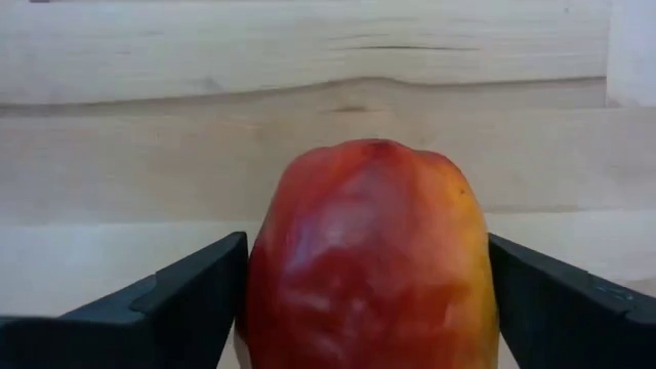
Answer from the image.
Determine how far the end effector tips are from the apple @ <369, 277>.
Approximately 33mm.
